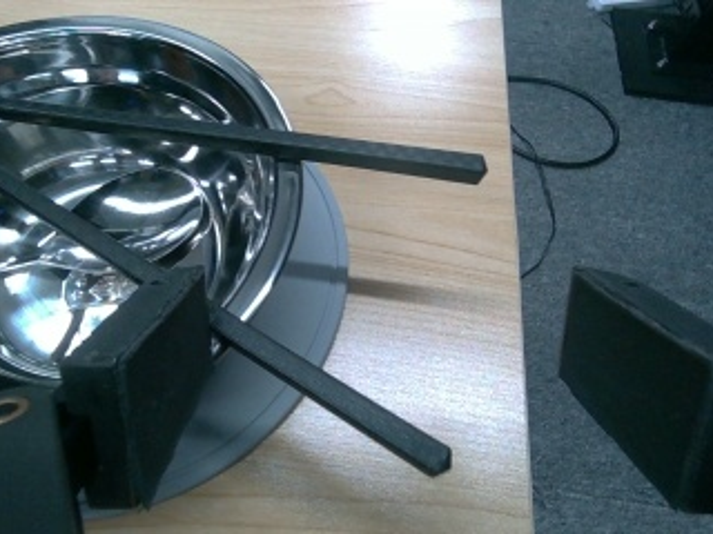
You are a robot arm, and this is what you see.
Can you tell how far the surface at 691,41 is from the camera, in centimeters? 110 cm
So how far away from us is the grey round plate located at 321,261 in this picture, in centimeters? 17 cm
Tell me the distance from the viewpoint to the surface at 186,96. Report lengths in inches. 6 in
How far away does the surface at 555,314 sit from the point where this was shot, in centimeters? 86 cm
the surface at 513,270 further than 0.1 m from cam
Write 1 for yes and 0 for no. 1
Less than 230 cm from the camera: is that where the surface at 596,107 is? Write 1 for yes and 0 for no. 1
